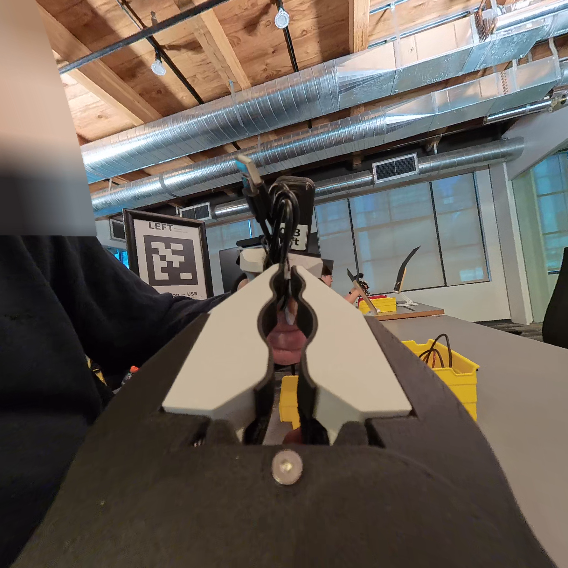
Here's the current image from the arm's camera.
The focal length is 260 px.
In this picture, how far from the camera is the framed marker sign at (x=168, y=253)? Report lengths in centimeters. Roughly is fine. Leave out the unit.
79
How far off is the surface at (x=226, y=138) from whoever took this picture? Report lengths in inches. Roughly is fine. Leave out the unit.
118
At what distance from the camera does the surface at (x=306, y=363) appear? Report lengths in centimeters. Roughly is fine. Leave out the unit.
7
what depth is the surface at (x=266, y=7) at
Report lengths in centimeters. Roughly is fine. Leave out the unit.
234
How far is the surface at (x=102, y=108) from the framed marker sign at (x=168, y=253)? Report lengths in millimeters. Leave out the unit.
3567
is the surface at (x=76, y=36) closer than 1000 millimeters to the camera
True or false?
false
